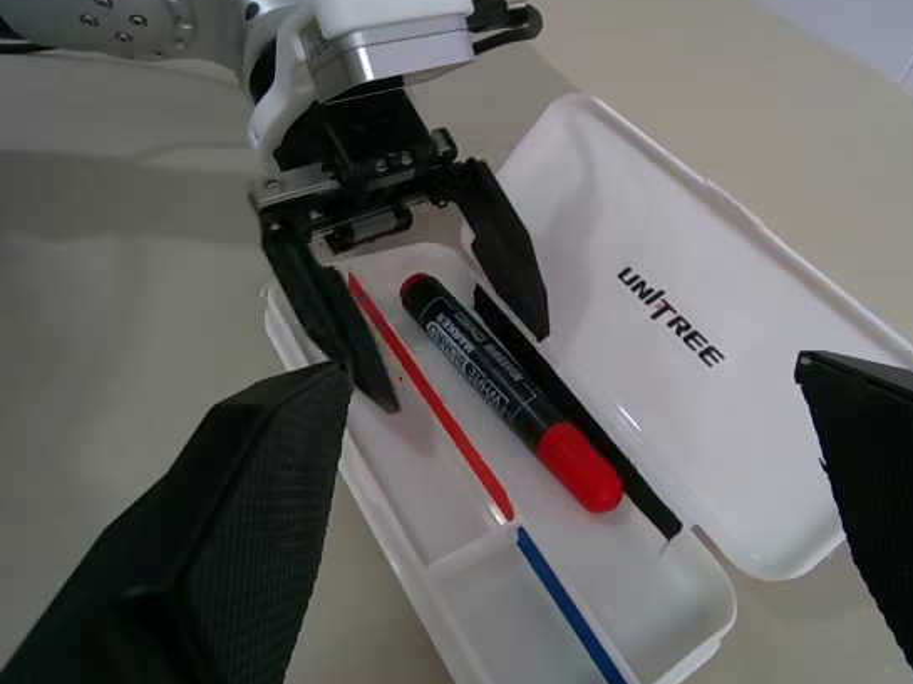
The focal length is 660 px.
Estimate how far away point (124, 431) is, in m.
0.229
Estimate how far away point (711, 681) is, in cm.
20.0
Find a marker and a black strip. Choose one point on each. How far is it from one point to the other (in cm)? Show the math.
Marker: at (563, 450), depth: about 24.5 cm
Black strip: at (642, 495), depth: about 24.6 cm
Difference across the image: about 3.4 cm
Depth difference = 24.6 - 24.5 = 0.1 cm
Distance = sqrt(difference across the image^2 + depth difference^2) = sqrt(3.4^2 + 0.1^2) = 3.4 cm
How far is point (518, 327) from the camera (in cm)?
28.9
